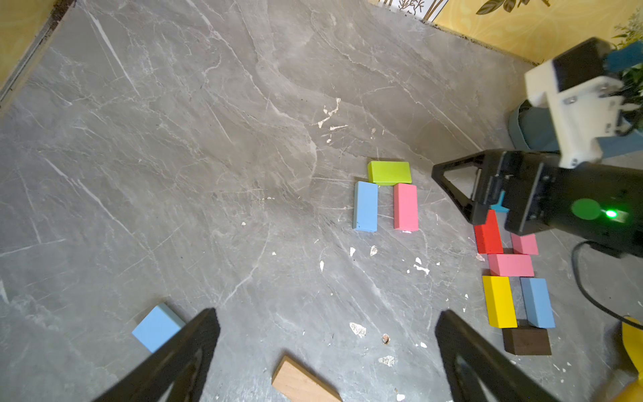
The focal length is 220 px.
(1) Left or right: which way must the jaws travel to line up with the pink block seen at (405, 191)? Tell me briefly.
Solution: Looks like right.
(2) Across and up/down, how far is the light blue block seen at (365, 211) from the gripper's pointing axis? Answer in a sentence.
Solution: It's 5.5 centimeters right and 6.2 centimeters down.
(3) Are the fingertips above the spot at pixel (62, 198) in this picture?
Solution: No.
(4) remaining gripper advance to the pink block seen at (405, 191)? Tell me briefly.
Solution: Something like 22.0 centimeters.
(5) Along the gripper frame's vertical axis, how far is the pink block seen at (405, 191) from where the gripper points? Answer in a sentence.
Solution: Move 5.0 centimeters down.
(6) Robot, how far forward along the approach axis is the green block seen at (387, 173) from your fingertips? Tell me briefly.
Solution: 23.2 centimeters more.
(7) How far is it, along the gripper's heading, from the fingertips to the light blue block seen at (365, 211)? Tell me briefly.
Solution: Estimated 19.0 centimeters.
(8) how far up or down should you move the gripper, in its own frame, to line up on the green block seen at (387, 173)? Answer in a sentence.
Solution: It's 2.9 centimeters down.
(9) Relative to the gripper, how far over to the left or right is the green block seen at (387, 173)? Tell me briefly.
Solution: Best guess: 9.0 centimeters right.
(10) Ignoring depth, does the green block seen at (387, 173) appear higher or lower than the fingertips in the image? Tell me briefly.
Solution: The green block seen at (387, 173) is higher in the image.
